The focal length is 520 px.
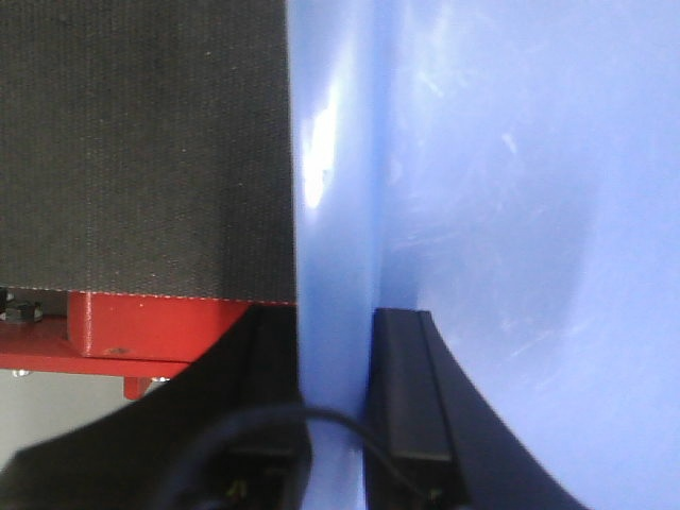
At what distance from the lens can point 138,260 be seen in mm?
218

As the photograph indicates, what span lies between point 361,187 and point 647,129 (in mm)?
76

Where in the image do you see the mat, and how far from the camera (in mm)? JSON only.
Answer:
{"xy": [139, 139], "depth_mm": 210}

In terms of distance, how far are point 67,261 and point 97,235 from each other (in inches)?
0.68

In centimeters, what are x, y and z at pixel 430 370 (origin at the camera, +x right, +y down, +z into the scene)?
(1.7, 2.4, 9.0)

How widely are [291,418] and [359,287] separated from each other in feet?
0.10

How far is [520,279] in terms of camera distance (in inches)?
5.54

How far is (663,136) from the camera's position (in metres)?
0.13

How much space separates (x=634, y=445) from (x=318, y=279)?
4.91 inches

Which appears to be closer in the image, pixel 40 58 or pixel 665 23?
pixel 665 23

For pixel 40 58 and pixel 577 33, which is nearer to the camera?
pixel 577 33

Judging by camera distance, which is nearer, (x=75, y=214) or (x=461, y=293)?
(x=461, y=293)

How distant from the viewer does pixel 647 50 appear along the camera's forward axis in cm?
12.6

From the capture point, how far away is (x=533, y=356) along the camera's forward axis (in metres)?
0.15

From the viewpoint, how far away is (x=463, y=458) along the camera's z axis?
0.225ft

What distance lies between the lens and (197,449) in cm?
6.6

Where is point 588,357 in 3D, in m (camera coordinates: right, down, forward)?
(0.073, 0.036, 0.150)

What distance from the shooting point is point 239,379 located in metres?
0.08
